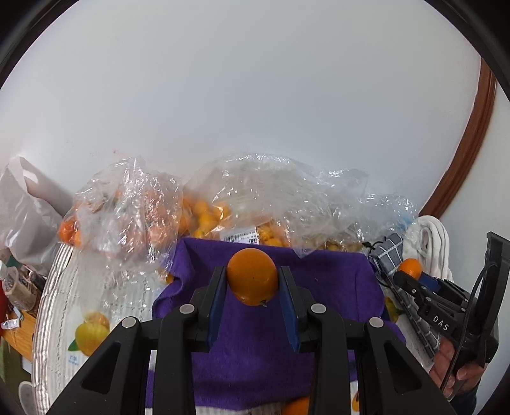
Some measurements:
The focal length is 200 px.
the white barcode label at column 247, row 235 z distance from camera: 29.7 centimeters
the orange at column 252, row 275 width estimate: 3.0 centimeters
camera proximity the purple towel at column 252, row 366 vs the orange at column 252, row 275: the orange
